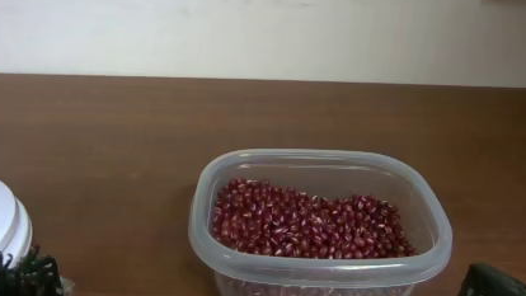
Per the wrist feed, pointing the jaws at the bowl near (277, 289) needs a move down.
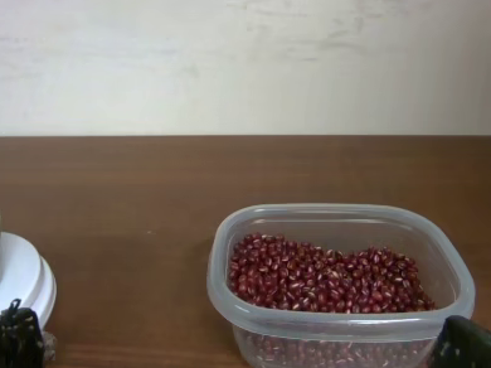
Per the wrist feed, pointing the jaws at the bowl near (301, 343) needs a move down.
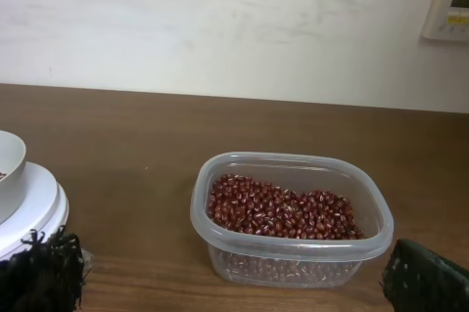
Per the wrist feed, pointing the jaws at the bowl near (256, 259) needs a move down.
